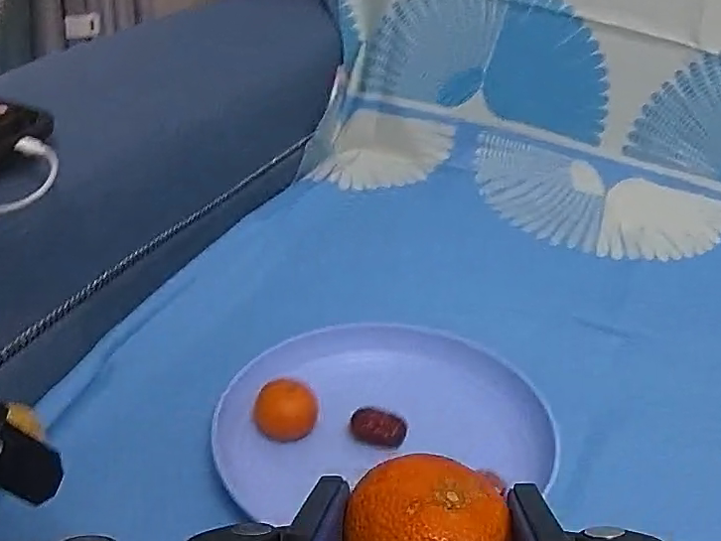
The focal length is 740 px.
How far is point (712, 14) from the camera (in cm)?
67.8
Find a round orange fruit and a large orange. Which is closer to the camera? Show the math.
Round orange fruit: pixel (284, 409), depth ≈ 43.4 cm
Large orange: pixel (427, 538), depth ≈ 12.1 cm
Comparison: 12.1 < 43.4
Closer to the camera: large orange
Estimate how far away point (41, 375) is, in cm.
43.6
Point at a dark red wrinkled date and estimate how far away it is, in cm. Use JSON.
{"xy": [372, 427], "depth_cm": 44.2}
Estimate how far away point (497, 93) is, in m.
0.771
